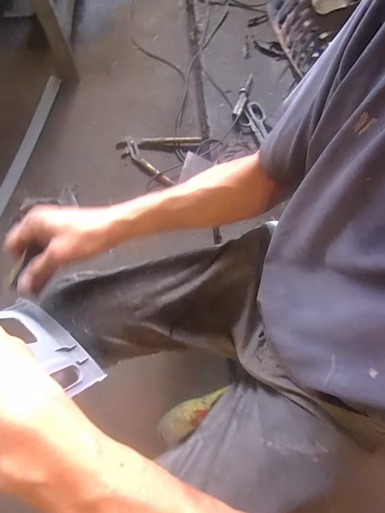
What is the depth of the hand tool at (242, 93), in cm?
88.1
